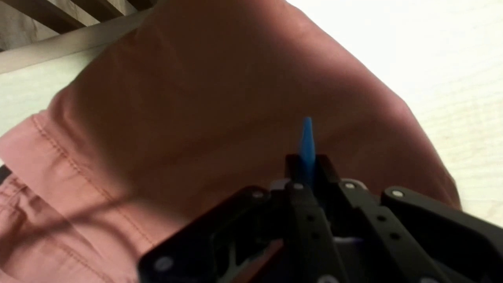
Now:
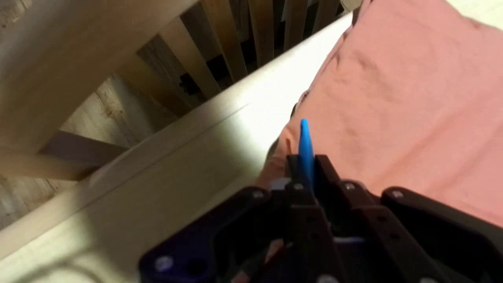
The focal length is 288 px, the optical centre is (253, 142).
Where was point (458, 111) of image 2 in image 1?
[252, 119]
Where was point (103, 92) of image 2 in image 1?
hidden
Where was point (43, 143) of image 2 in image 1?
out of view
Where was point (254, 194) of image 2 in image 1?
on the gripper
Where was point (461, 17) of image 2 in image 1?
[288, 16]
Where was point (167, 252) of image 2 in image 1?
on the gripper
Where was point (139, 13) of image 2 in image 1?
out of view
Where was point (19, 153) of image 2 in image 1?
out of view
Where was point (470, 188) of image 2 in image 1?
hidden
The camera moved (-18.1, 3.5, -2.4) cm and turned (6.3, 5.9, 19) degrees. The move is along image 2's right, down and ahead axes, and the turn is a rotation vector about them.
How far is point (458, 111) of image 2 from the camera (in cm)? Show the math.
Match in image 1: (252, 119)
Lens distortion: small
With the camera's turn undone = (252, 119) rotated by (-6.3, -5.9, -19) degrees = (221, 157)
Disparity in x = 221 - 458 = -237 px
Pixels from centre = 221 - 253 = -32 px
Depth = (focal length × move right - pixels from centre × move ahead) / disparity = (288 × (-18.1) - (-32) × (-2.4)) / (-237) = (-5212.8 - 76.8) / (-237) = -5289.6 / (-237) = 22.3 cm
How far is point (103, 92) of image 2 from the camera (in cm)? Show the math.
Match in image 1: hidden, so can't triangulate
Estimated depth ≈ 110.8 cm
